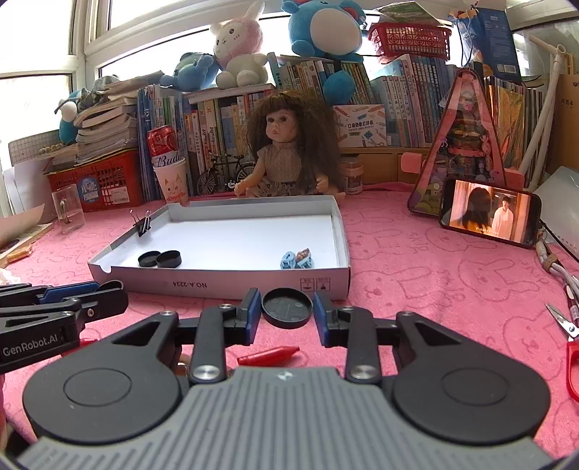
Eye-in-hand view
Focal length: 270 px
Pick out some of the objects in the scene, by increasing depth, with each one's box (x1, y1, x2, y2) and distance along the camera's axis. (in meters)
red pen: [237, 346, 300, 367], 0.179 m
smartphone: [439, 179, 541, 248], 0.292 m
black binder clip: [130, 209, 151, 237], 0.381 m
clear glass mug: [52, 184, 85, 234], 0.467 m
long-haired doll: [234, 91, 345, 201], 0.491 m
red plastic basket: [368, 22, 452, 61], 0.493 m
blue plush toy: [282, 0, 366, 105], 0.500 m
red beer can: [147, 125, 178, 167], 0.521 m
paper cup: [154, 159, 189, 206], 0.555 m
blue plush toy: [160, 52, 220, 92], 0.565 m
red plastic basket: [48, 149, 143, 212], 0.604 m

